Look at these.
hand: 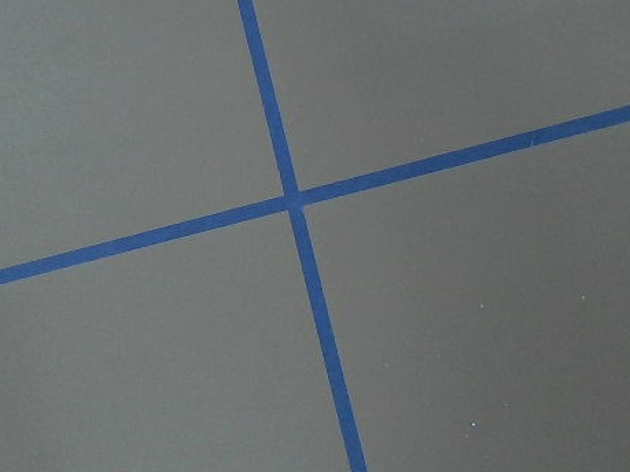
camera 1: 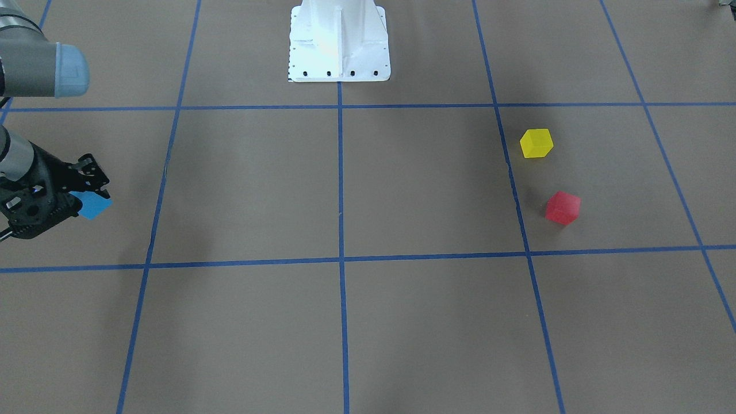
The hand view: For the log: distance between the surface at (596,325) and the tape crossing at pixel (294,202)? approx. 8.2 in
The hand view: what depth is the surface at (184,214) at approx. 17.1 in
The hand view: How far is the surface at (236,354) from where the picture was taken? approx. 16.8 in
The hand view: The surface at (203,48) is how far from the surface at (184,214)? approx. 4.5 in
